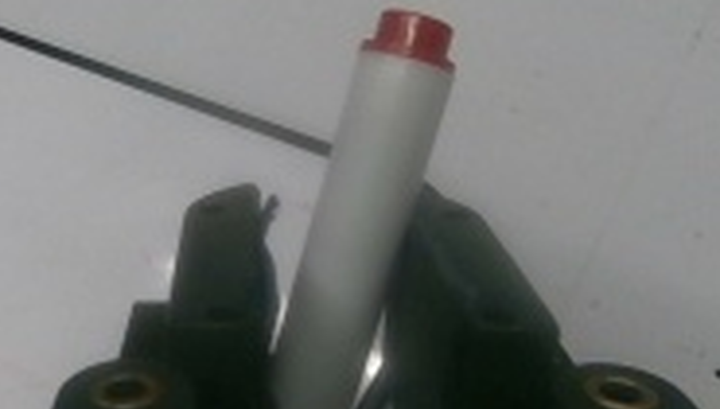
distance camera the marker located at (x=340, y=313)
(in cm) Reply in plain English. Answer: The marker located at (x=340, y=313) sits about 9.1 cm away.
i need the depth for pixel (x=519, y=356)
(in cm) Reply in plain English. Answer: 7.3 cm from the camera.
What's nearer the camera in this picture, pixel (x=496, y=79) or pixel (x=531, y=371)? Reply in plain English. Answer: That's pixel (x=531, y=371).
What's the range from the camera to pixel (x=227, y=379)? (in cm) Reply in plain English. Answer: Depth: 7.4 cm.
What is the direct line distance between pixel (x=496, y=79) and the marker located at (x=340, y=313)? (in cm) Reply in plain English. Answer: Roughly 10.9 cm.
